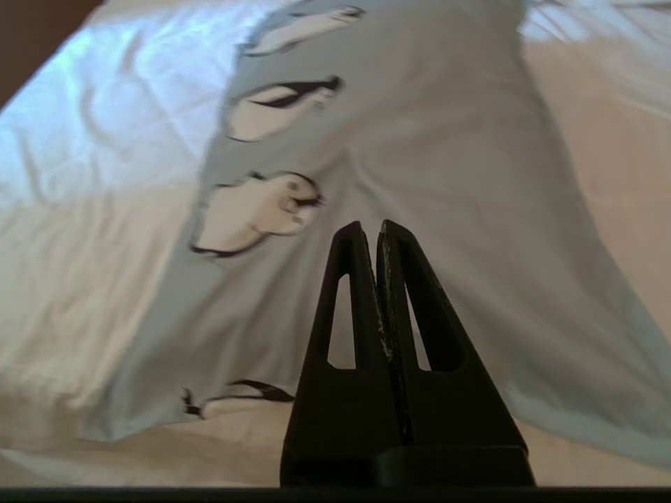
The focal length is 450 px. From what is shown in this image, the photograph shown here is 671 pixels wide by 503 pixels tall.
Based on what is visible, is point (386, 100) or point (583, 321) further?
point (386, 100)

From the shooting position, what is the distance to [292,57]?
0.397 metres

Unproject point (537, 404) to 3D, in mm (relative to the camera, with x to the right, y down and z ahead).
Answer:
(113, 86, 247)

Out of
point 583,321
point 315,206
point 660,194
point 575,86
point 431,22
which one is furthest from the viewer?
point 575,86

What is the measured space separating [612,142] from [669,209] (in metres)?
0.106

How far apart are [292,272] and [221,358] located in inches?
3.10

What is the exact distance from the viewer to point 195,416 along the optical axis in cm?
31.3

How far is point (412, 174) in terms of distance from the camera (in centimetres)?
27.8

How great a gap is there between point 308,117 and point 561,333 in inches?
8.67

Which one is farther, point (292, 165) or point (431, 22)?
point (431, 22)

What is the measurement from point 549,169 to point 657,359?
0.139 meters

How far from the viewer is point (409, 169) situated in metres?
0.279

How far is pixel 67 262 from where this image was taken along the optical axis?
0.471 metres

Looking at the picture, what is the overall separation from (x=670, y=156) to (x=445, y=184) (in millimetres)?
380

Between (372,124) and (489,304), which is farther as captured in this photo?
(372,124)

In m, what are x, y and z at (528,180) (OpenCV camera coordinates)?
(0.123, -0.046, 0.284)

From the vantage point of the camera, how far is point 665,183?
18.37 inches

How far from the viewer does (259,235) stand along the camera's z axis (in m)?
0.294

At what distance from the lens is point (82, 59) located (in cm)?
69.9

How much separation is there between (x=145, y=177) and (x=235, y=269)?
306mm

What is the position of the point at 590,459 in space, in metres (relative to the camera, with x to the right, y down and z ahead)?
(0.191, 0.155, 0.327)

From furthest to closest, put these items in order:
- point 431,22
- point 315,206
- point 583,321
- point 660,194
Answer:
point 660,194, point 431,22, point 315,206, point 583,321

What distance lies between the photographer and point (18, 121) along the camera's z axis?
2.044 feet
